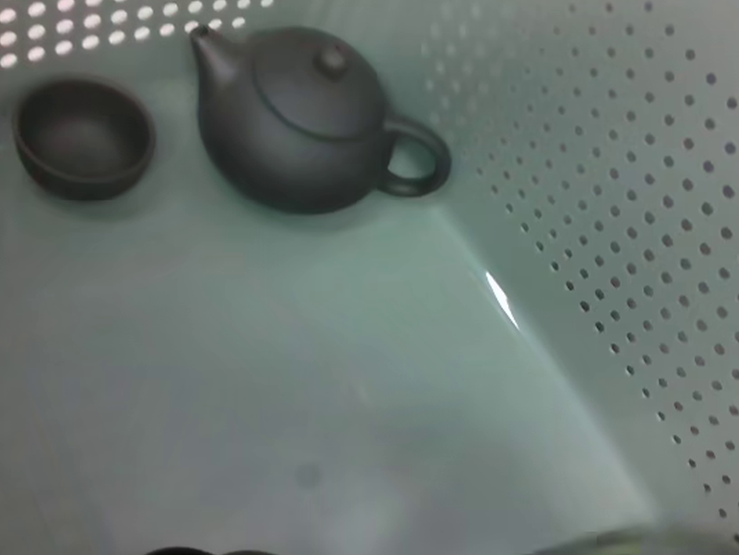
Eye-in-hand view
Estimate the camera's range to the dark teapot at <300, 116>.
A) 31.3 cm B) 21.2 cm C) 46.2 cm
A
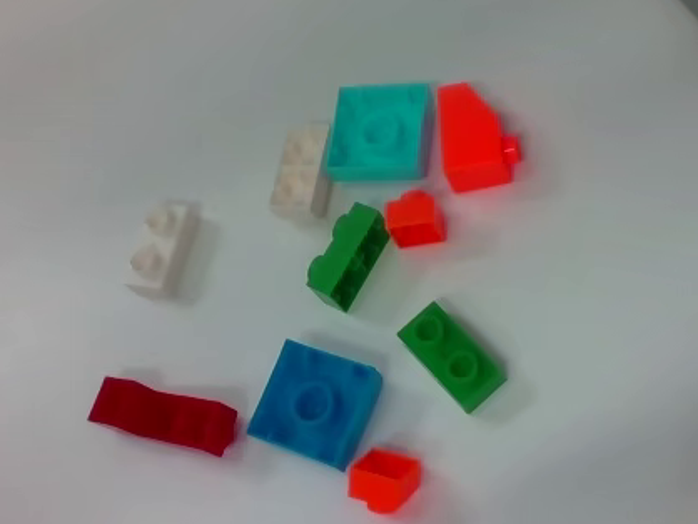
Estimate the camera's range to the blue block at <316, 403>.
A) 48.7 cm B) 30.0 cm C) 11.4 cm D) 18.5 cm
B
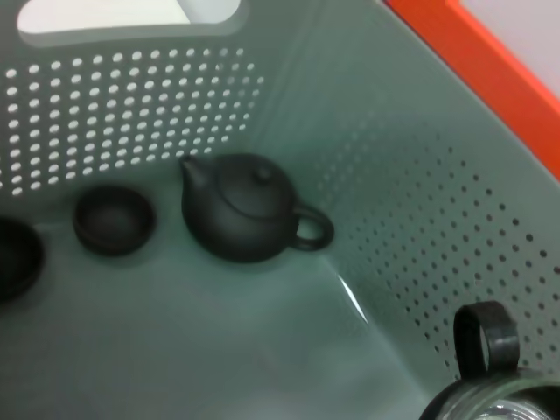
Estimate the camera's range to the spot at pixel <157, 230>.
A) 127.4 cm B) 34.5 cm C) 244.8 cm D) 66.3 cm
B
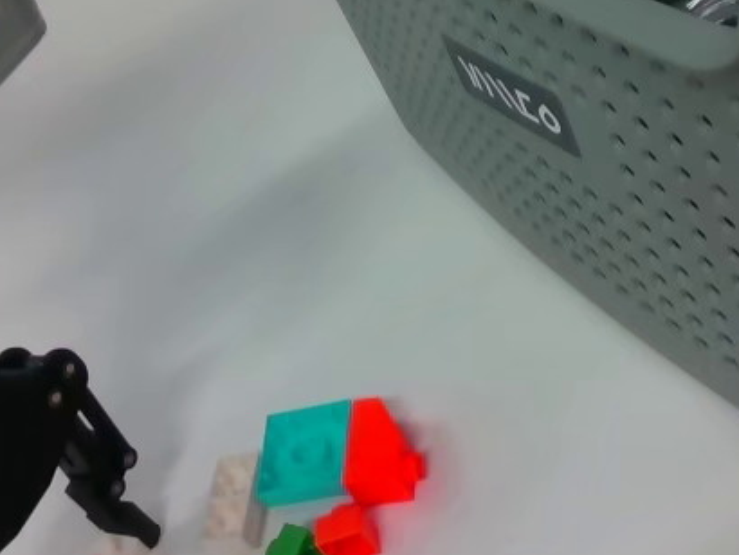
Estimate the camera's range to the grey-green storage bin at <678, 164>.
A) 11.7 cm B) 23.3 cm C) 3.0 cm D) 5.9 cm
B
